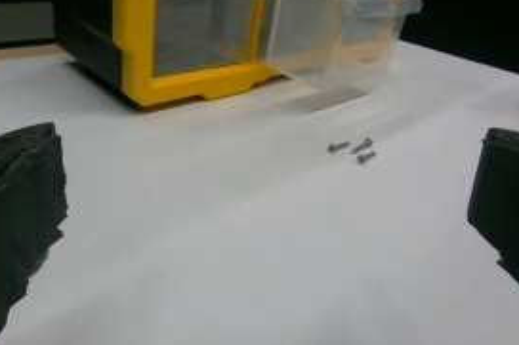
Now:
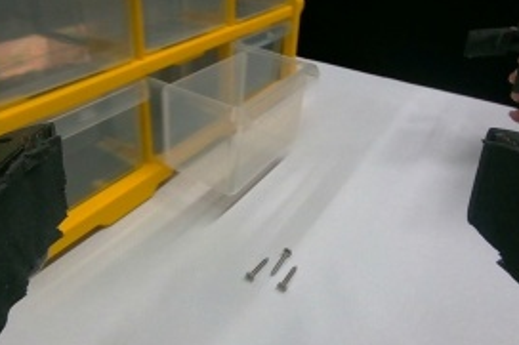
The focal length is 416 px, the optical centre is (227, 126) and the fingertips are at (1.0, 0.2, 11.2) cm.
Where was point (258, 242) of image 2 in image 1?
[341, 133]
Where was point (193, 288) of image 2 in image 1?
[279, 146]
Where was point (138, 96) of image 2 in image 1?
out of view
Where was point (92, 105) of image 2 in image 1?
out of view
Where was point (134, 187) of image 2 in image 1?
[234, 73]
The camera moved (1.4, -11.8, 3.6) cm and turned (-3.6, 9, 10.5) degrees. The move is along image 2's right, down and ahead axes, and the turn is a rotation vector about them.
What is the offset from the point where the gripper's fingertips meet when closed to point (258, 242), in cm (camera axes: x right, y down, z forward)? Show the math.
Same point in image 1: (341, 133)
Lens distortion: small
Corrected for the turn = (341, 133) rotated by (3.6, -9, -10.5) degrees = (271, 93)
Shift in y = 93 - 242 = -149 px
Pixels from centre = 93 - 126 = -33 px
Depth = (focal length · move down - pixels from centre · move ahead) / shift = (416 · (-11.8) - (-33) · 3.6) / (-149) = (-4908.8 - (-118.8)) / (-149) = -4790 / (-149) = 32.1 cm
Right of the camera = (x - centre x) · depth / focal length = (258 - 227) · 32.1 / 416 = 2.4 cm
Down from the camera = (y - centre y) · depth / focal length = (242 - 126) · 32.1 / 416 = 9.0 cm
From the fingertips = (right, down, depth) - fingertips = (2.4, 9.0, 32.1) - (1.0, 0.2, 11.2) = (1.4, 8.8, 20.9) cm
Between the fingers? no
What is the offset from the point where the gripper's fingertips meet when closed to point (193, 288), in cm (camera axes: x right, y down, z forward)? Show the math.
Same point in image 1: (279, 146)
Lens distortion: small
Corrected for the turn = (279, 146) rotated by (3.6, -9, -10.5) degrees = (214, 116)
Shift in y = 116 - 288 = -172 px
Pixels from centre = 116 - 126 = -10 px
Depth = (focal length · move down - pixels from centre · move ahead) / shift = (416 · (-11.8) - (-10) · 3.6) / (-172) = (-4908.8 - (-36)) / (-172) = -4872.8 / (-172) = 28.3 cm
Right of the camera = (x - centre x) · depth / focal length = (193 - 227) · 28.3 / 416 = -2.3 cm
Down from the camera = (y - centre y) · depth / focal length = (288 - 126) · 28.3 / 416 = 11.0 cm
From the fingertips = (right, down, depth) - fingertips = (-2.3, 11.0, 28.3) - (1.0, 0.2, 11.2) = (-3.3, 10.8, 17.1) cm
Between the fingers? no
